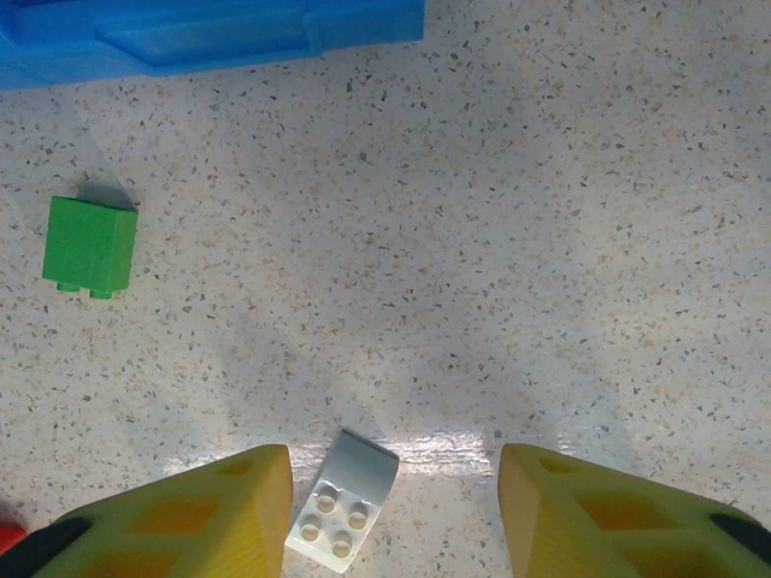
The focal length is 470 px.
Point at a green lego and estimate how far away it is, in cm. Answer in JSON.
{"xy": [89, 240], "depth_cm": 20.9}
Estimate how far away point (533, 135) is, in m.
0.208
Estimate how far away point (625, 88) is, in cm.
20.4
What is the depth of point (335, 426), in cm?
22.9
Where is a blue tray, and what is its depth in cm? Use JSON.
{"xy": [54, 41], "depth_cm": 16.0}
